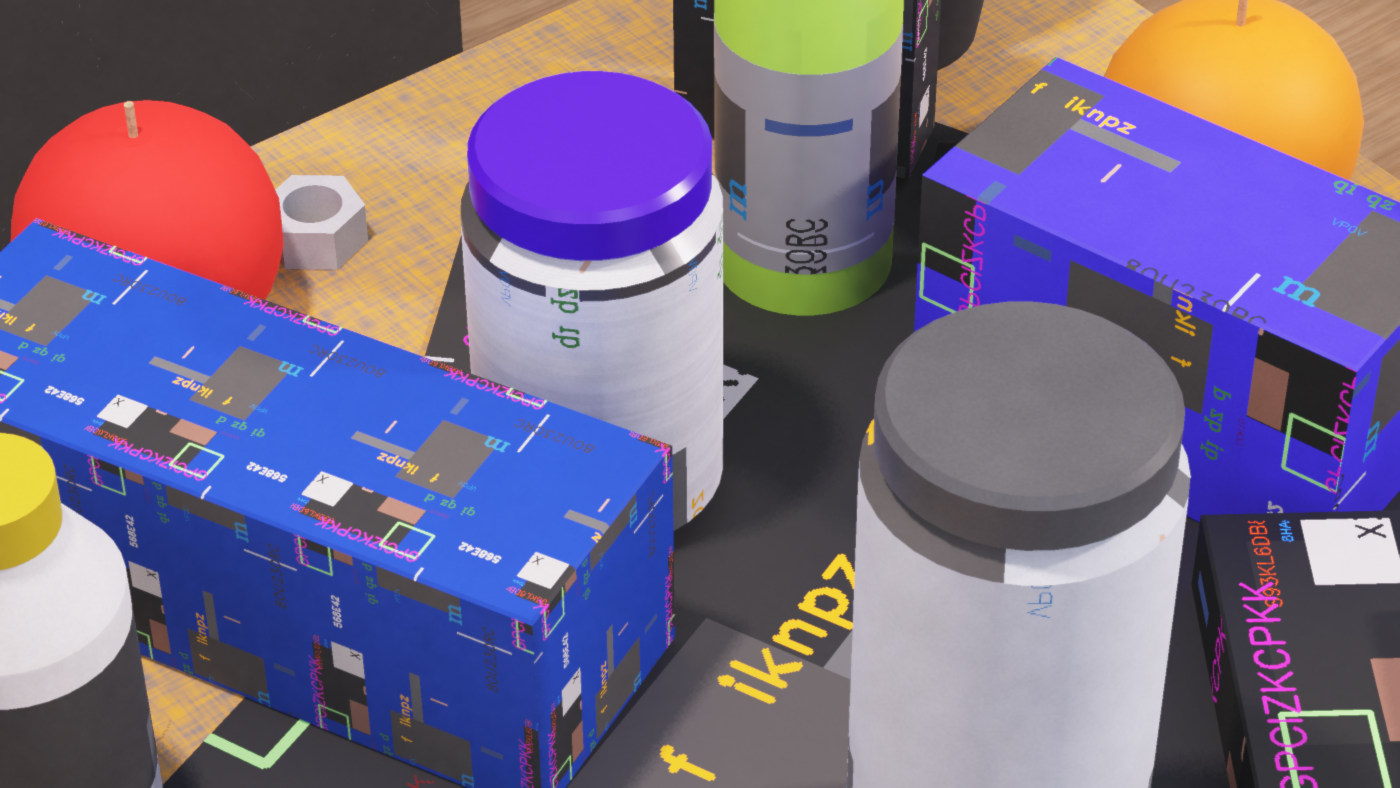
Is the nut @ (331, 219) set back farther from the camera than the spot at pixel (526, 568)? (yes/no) yes
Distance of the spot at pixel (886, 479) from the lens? 26.8 inches
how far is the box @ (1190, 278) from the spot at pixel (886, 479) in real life 7.0 inches
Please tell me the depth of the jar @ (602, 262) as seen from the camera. 31.4 inches
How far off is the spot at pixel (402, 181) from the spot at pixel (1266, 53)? 9.9 inches
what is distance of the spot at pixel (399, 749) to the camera 31.8 inches
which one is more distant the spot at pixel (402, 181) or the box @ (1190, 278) the spot at pixel (402, 181)
